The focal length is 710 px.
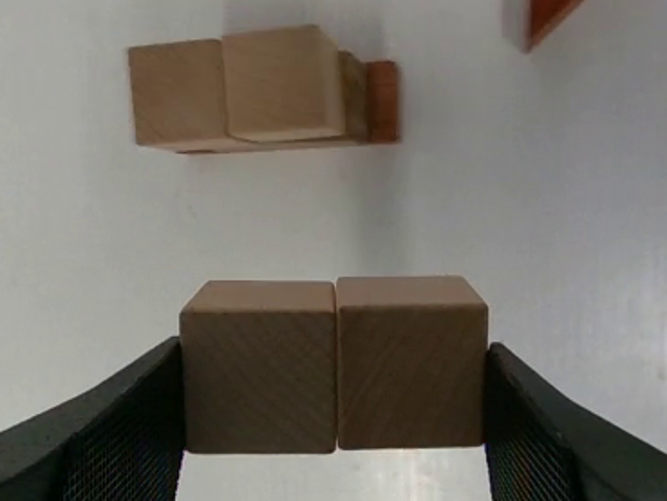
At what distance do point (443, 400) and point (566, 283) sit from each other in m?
0.148

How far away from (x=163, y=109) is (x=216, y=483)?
16.8 centimetres

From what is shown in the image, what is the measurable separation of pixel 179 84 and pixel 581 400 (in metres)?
0.188

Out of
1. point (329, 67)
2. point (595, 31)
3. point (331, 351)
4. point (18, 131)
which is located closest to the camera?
point (331, 351)

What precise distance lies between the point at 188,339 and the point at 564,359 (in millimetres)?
179

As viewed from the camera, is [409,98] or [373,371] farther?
[409,98]

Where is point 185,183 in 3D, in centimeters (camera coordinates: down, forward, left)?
(-2.8, 29.9, 6.1)

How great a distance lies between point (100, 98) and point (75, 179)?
1.44 inches

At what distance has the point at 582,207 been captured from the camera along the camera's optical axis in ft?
0.872

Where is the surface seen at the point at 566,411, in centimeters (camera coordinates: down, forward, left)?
(2.4, 10.4, -3.5)

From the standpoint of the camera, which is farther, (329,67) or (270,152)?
(270,152)

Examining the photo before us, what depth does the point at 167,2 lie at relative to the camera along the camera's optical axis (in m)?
0.295

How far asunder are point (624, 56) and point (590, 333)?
0.343 feet

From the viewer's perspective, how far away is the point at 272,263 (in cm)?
29.4

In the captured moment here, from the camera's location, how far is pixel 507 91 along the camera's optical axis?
26.9cm

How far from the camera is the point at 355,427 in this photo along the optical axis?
0.140m

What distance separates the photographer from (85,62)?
0.999ft

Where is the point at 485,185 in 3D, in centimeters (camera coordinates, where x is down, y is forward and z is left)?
(-2.5, 27.3, -5.9)

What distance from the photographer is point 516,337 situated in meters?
0.275

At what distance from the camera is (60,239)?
1.027 ft

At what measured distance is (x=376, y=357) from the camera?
138 millimetres

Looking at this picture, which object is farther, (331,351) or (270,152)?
(270,152)

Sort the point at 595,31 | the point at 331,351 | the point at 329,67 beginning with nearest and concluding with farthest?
the point at 331,351 < the point at 329,67 < the point at 595,31
